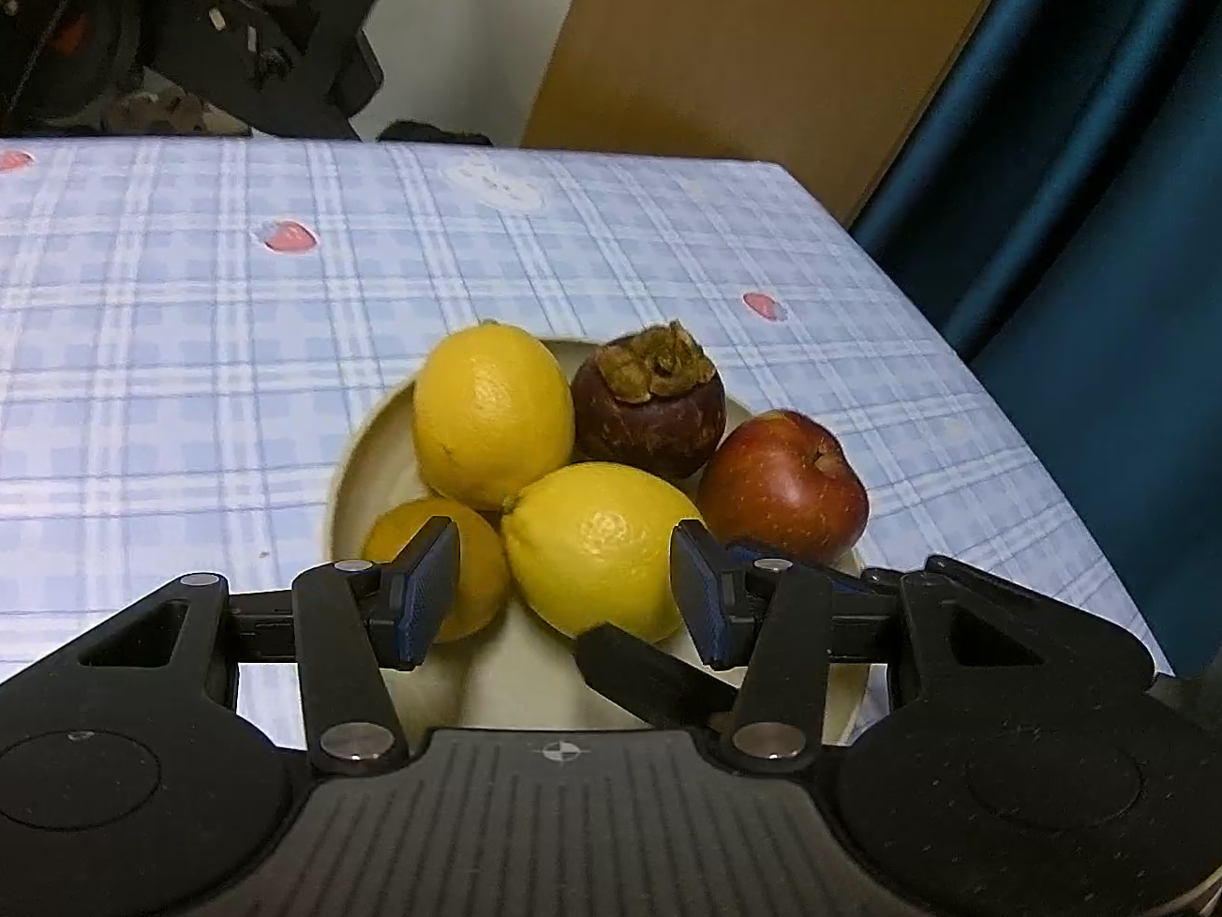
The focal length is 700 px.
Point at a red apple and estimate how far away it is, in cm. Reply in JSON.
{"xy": [781, 481], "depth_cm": 22.4}
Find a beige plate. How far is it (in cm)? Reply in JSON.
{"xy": [510, 676], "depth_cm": 20.4}
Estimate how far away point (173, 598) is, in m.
0.086
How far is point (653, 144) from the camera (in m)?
0.590
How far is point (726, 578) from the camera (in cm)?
11.6
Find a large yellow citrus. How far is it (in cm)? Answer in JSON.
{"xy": [494, 417], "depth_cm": 21.2}
